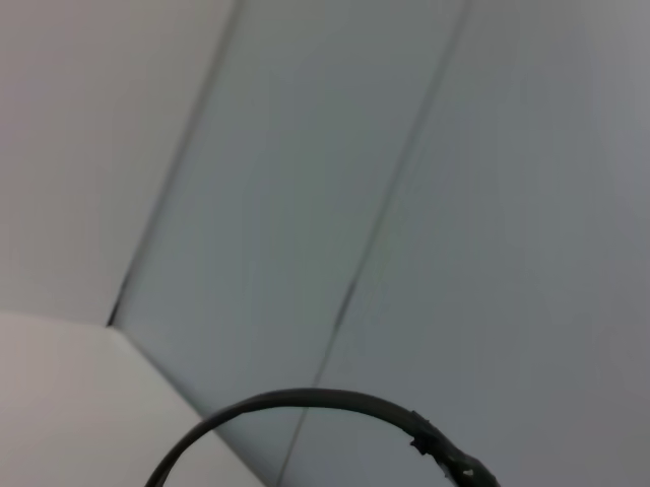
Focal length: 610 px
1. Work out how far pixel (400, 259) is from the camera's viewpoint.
about 51.5 centimeters
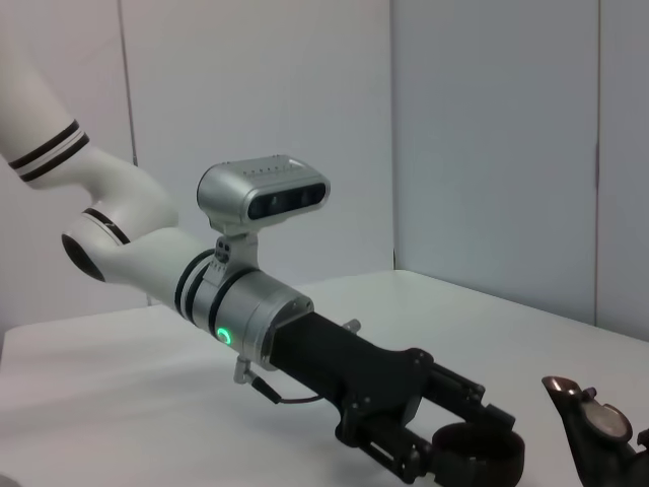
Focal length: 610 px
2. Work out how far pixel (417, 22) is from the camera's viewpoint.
about 89.6 centimeters
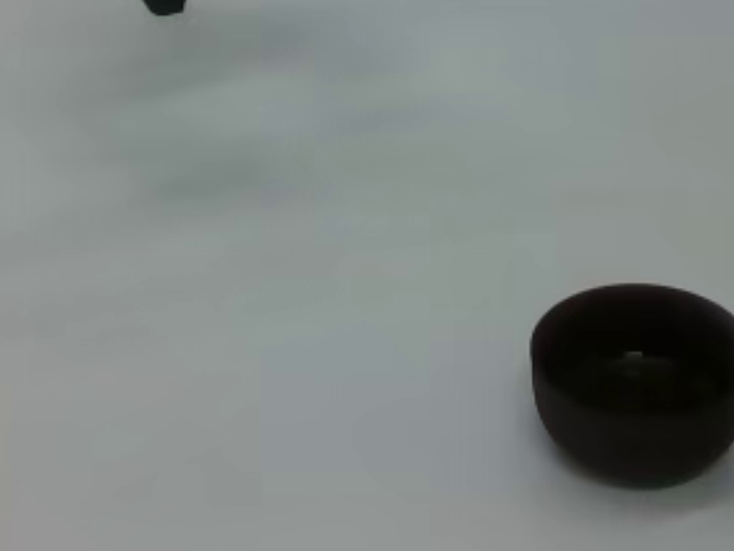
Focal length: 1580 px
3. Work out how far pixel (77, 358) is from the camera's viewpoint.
about 42.0 centimeters
